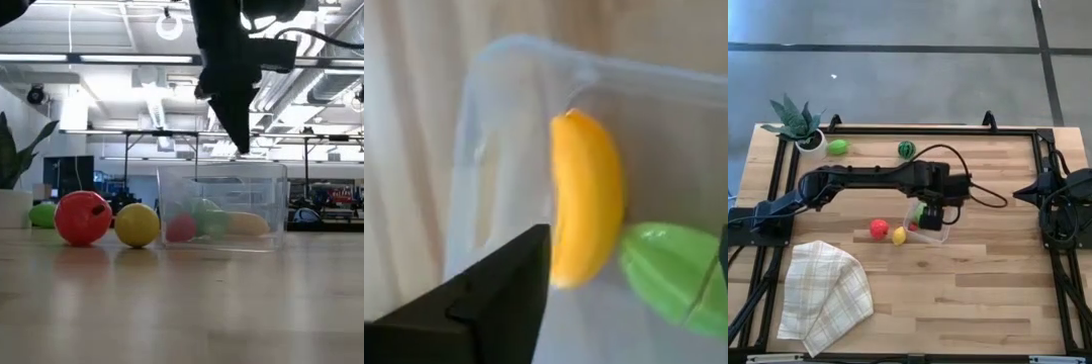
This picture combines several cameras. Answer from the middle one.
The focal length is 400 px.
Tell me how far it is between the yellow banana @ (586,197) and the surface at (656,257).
1.8 in.
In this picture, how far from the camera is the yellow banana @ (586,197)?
7.6 in.
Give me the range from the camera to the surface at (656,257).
7.3 in.
